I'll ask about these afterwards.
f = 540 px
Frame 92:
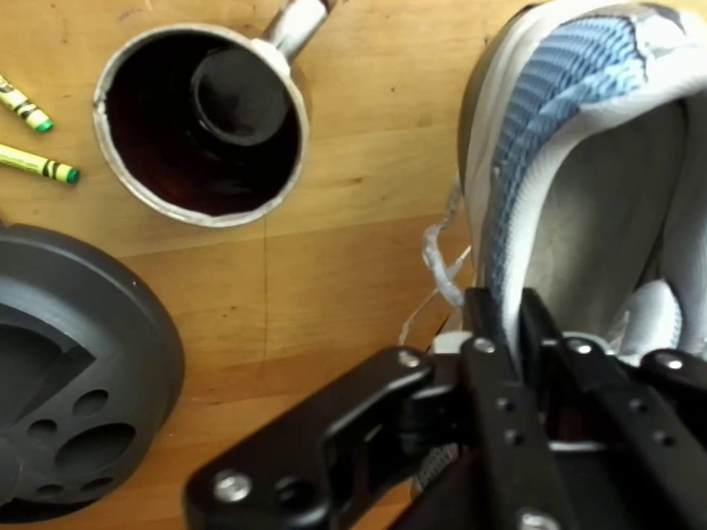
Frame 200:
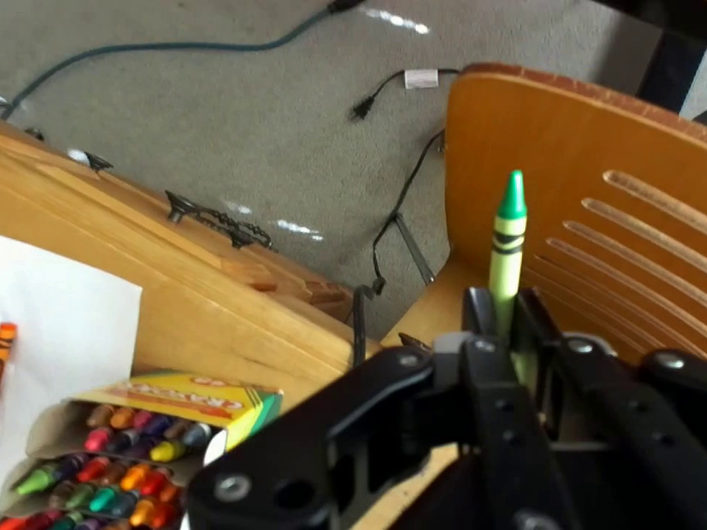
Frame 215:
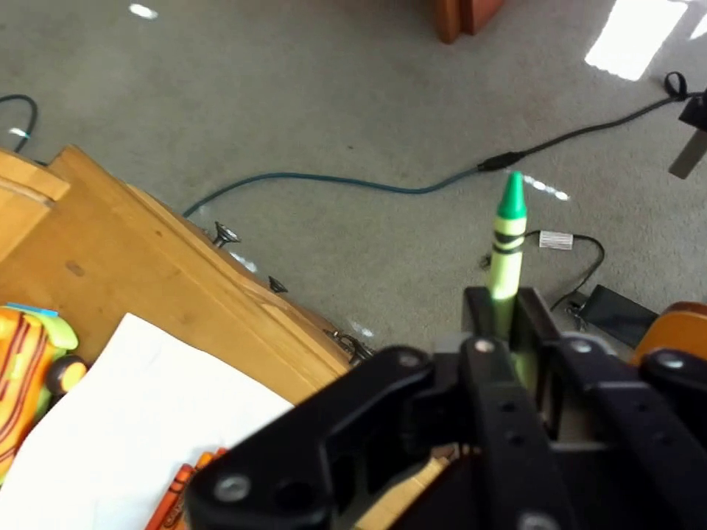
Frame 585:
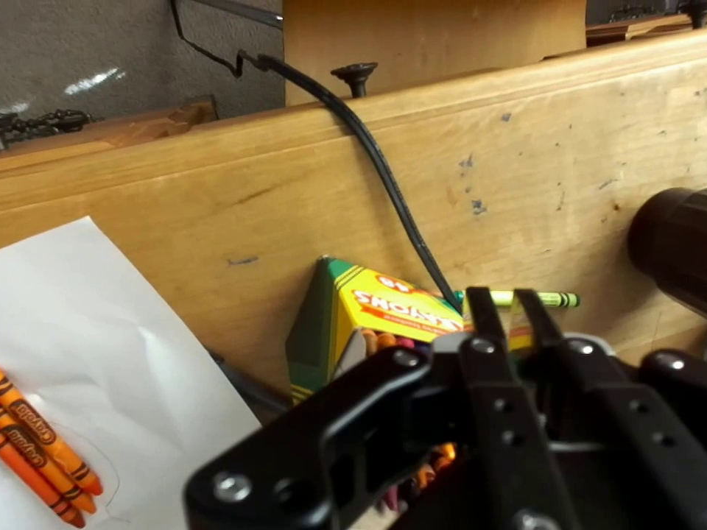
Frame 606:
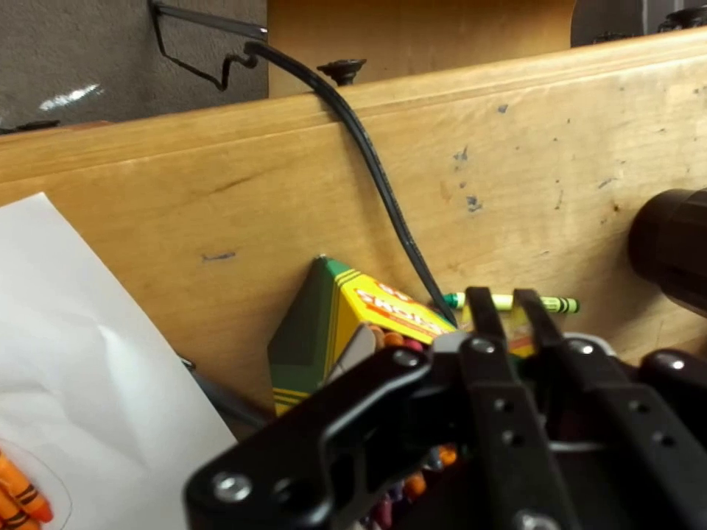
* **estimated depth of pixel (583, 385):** 10.5 centimeters
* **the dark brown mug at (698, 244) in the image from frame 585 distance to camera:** 26.7 centimeters
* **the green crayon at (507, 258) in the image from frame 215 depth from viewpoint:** 15.8 centimeters
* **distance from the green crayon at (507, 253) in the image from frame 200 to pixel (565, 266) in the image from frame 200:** 32.1 centimeters
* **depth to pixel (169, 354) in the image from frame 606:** 23.6 centimeters
